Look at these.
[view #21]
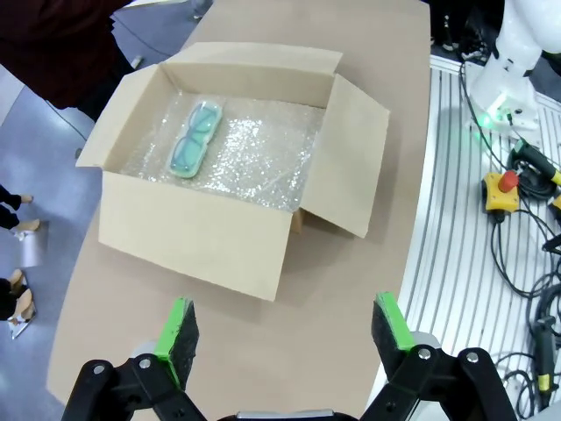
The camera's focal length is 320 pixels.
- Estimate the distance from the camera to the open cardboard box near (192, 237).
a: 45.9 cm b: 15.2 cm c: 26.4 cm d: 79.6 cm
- a
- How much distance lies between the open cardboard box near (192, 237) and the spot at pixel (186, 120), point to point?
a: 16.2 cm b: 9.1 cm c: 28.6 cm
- c
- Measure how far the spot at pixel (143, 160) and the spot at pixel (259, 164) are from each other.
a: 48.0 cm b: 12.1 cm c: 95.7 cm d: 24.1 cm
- d
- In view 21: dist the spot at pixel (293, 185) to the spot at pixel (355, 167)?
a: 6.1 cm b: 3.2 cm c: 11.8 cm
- c
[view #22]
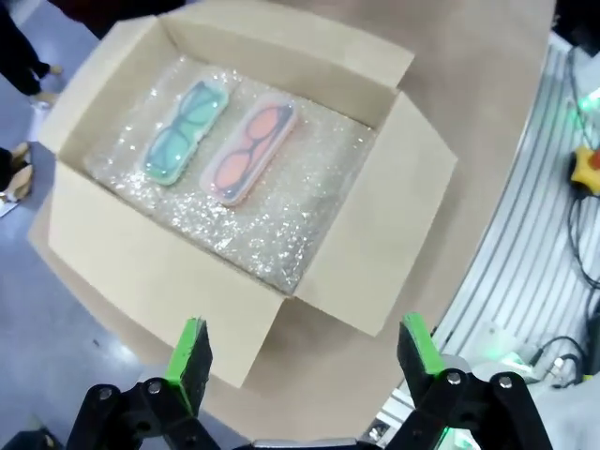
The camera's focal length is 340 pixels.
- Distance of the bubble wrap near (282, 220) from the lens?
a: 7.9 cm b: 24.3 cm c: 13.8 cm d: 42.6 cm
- d
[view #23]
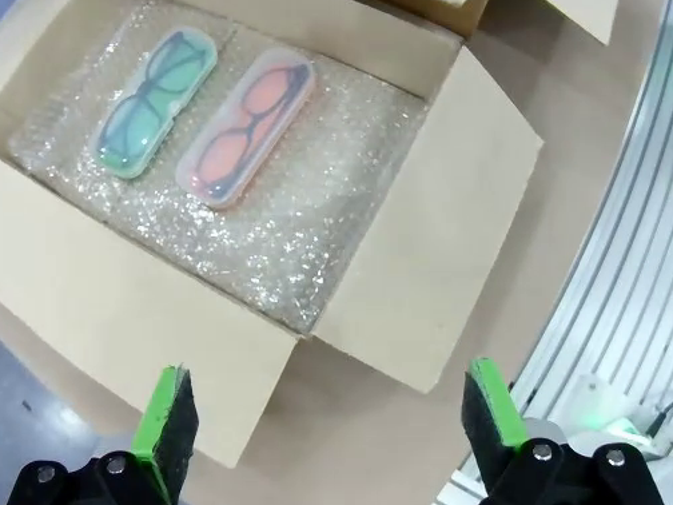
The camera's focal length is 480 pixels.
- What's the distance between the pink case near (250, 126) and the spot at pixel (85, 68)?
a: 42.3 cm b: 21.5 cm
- b
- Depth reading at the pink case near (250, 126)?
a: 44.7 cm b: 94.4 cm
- a
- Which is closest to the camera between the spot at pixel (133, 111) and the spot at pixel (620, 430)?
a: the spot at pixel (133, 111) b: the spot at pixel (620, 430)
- a
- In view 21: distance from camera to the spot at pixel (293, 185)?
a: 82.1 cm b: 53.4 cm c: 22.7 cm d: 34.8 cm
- b
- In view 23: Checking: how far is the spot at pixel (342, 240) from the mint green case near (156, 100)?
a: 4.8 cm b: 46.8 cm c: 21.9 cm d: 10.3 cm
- c
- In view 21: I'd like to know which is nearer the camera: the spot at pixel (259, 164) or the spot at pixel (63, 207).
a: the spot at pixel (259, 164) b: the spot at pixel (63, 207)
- a
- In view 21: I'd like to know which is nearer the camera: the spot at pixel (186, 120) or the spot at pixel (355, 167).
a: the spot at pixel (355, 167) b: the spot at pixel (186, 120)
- a
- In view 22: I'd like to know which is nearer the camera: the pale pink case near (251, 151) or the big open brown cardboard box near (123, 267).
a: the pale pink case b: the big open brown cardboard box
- b
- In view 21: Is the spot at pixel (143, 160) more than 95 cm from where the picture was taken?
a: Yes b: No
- b
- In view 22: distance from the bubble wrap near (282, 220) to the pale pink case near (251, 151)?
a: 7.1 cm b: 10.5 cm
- b
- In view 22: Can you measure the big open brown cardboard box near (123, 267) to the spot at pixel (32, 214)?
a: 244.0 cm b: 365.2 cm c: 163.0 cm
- c
